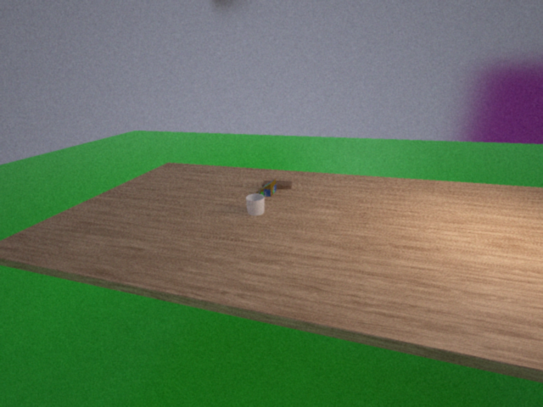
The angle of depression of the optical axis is 25 deg.
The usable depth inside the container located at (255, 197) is 5.5 centimeters.
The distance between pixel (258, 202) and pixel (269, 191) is 17.8 centimeters.
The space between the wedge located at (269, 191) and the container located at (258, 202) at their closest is 11.6 centimeters.
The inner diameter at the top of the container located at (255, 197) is 6.3 centimeters.
